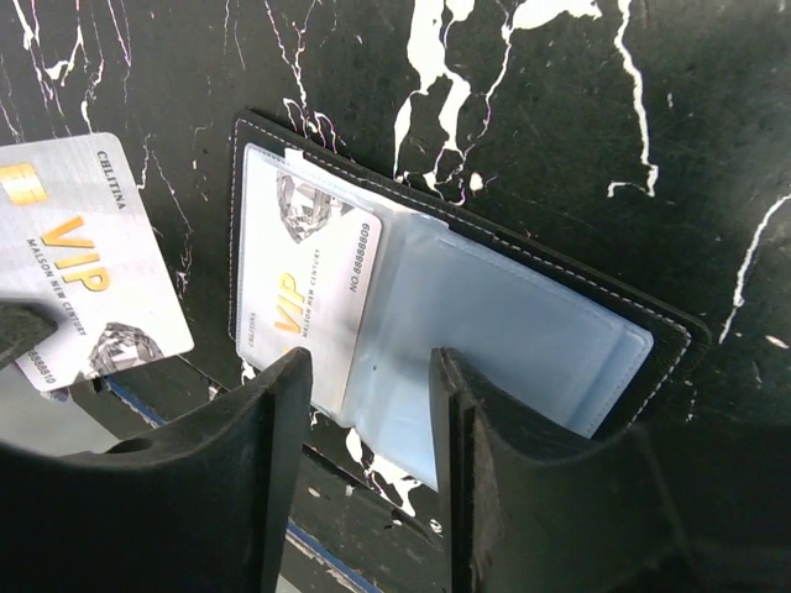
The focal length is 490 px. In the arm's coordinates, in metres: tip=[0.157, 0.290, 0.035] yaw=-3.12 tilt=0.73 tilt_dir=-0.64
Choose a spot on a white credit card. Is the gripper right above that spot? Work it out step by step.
White credit card: at (80, 256)
Where the gripper would land: (390, 340)
Error right in the picture ≈ -0.078 m
Error up in the picture ≈ 0.028 m
Picture right, in the arm's axes = (cos(yaw), sin(yaw)) = (cos(-3.12), sin(-3.12)) = (-1.000, -0.022)
Picture up, in the arm's axes = (-sin(yaw), cos(yaw)) = (0.022, -1.000)
Move = error right × picture right + error up × picture up = -0.078 × (-1.000, -0.022) + 0.028 × (0.022, -1.000) = (0.079, -0.026) m
Goal = tip + move = (0.157, 0.290) + (0.079, -0.026) = (0.236, 0.264) m
Distance to move = √(0.079² + (-0.026)²) = 0.083 m
Lined up (within 0.02 m)? 0.083 ≥ 0.02, so no
